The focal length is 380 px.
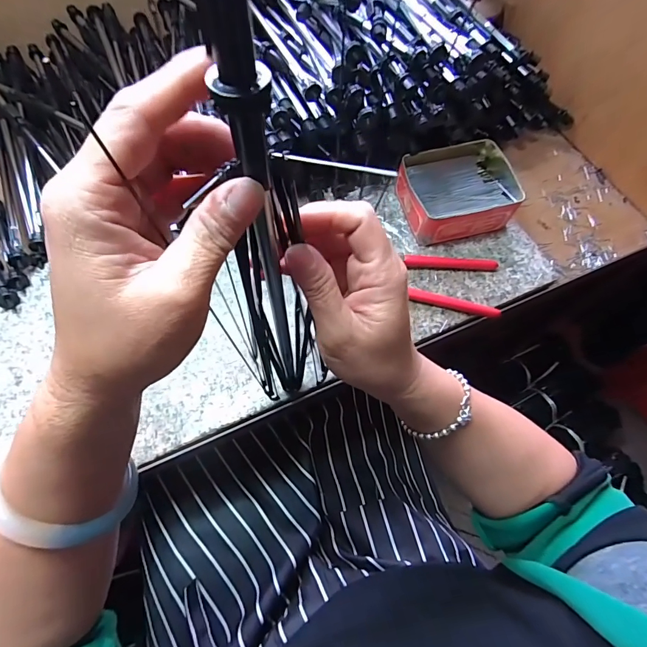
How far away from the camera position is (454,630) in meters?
0.25

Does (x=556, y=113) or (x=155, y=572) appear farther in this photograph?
(x=556, y=113)

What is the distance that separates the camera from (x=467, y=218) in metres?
0.43

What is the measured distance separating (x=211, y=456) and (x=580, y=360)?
3.242ft

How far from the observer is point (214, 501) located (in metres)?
0.47

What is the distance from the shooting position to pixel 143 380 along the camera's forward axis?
15.5cm

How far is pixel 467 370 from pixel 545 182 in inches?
22.53

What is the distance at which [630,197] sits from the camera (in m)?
0.51

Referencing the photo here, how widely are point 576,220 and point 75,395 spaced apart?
1.889 feet

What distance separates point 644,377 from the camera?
1.10 meters

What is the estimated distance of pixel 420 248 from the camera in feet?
1.48

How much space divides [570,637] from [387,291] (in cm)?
22.0

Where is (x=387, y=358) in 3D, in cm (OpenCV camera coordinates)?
(3.5, 1.9, 20.8)

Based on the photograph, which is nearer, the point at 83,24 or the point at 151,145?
the point at 151,145

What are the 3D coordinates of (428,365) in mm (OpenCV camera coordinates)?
(68, 27, 249)

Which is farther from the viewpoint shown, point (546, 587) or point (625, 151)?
point (625, 151)

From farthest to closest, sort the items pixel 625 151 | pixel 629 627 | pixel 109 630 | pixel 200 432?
pixel 625 151 > pixel 200 432 > pixel 109 630 > pixel 629 627

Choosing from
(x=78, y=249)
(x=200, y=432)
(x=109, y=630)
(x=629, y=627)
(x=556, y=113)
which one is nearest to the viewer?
(x=78, y=249)

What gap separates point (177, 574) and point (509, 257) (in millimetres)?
521

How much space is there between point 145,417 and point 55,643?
0.20m

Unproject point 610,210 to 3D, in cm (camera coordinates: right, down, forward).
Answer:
(38.1, -15.0, 50.7)

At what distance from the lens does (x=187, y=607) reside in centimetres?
40.3

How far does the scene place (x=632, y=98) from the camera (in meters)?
0.46
